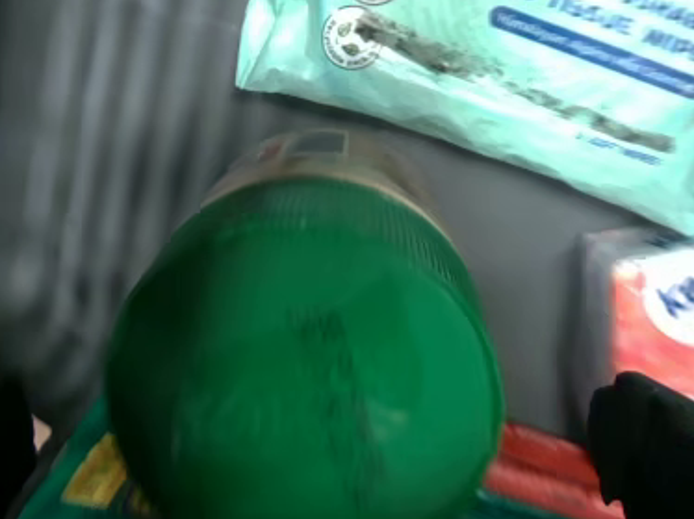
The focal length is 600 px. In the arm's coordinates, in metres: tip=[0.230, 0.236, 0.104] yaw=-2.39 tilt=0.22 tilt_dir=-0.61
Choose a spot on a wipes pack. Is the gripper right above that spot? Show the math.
Wipes pack: pixel (531, 4)
Where the gripper would land: (315, 404)
Error right in the image ~ 0.042 m
Error up in the image ~ 0.064 m
Image right, in the arm's axes = (cos(yaw), sin(yaw)) = (cos(-2.39), sin(-2.39)) = (-0.731, -0.683)
Image up, in the arm's axes = (-sin(yaw), cos(yaw)) = (0.683, -0.731)
Move = error right * image right + error up * image up = 0.042 * (-0.731, -0.683) + 0.064 * (0.683, -0.731) = (0.013, -0.075) m
New position = tip + move = (0.230, 0.236) + (0.013, -0.075) = (0.243, 0.161) m
Distance to move = sqrt(0.013**2 + (-0.075)**2) = 0.076 m
Lined up (within 0.02 m)? 0.076 >= 0.02, so no
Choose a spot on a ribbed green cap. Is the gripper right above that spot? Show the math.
Ribbed green cap: pixel (305, 379)
Where the gripper would land: (315, 404)
Error right in the image ~ -0.002 m
Error up in the image ~ 0.006 m
Image right, in the arm's axes = (cos(yaw), sin(yaw)) = (cos(-2.39), sin(-2.39)) = (-0.731, -0.683)
Image up, in the arm's axes = (-sin(yaw), cos(yaw)) = (0.683, -0.731)
Move = error right * image right + error up * image up = -0.002 * (-0.731, -0.683) + 0.006 * (0.683, -0.731) = (0.006, -0.003) m
New position = tip + move = (0.230, 0.236) + (0.006, -0.003) = (0.236, 0.233) m
Distance to move = sqrt(0.006**2 + (-0.003)**2) = 0.007 m
Lined up (within 0.02 m)? 0.007 < 0.02, so yes
